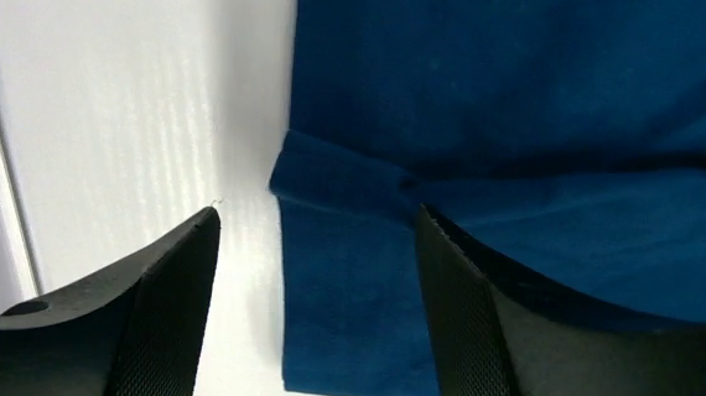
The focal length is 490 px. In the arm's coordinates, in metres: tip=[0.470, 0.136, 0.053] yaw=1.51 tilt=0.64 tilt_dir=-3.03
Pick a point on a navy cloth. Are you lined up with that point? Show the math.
Navy cloth: pixel (502, 38)
Where the gripper would land if lowered vertically: (324, 186)
Gap right in the picture ≈ 0.059 m
Gap up in the picture ≈ 0.052 m
Picture right, in the arm's axes = (cos(yaw), sin(yaw)) = (cos(1.51), sin(1.51)) = (0.061, 0.998)
Picture up, in the arm's axes = (-sin(yaw), cos(yaw)) = (-0.998, 0.061)
Move = gap right × picture right + gap up × picture up = 0.059 × (0.061, 0.998) + 0.052 × (-0.998, 0.061) = (-0.048, 0.062) m
Target = tip + move = (0.470, 0.136) + (-0.048, 0.062) = (0.422, 0.198) m
Length of the move = √((-0.048)² + 0.062²) = 0.078 m
Lined up (within 0.02 m)? 0.078 ≥ 0.02, so no
